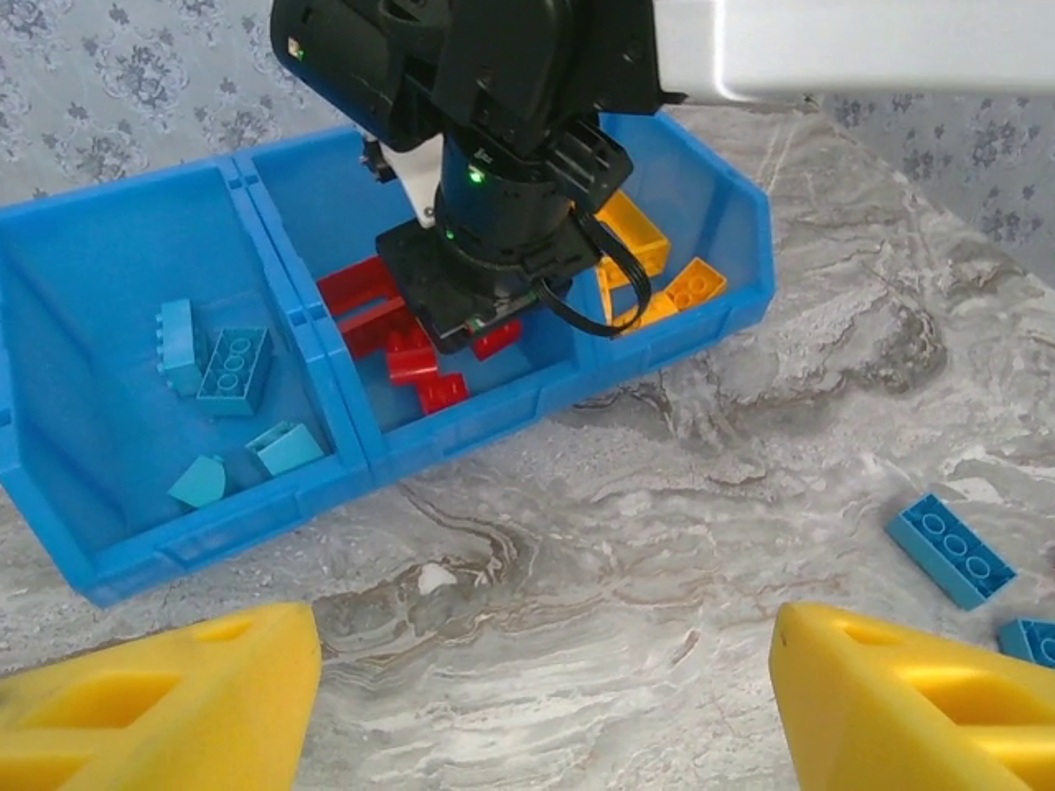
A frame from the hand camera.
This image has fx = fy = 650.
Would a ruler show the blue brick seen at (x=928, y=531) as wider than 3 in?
No
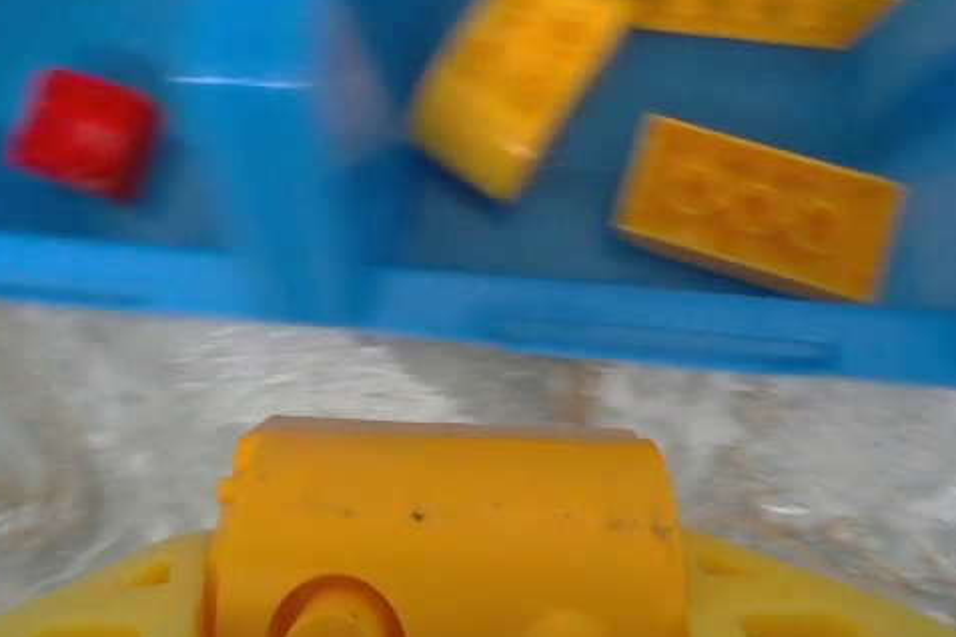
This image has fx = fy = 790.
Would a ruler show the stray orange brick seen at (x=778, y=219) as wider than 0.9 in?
Yes
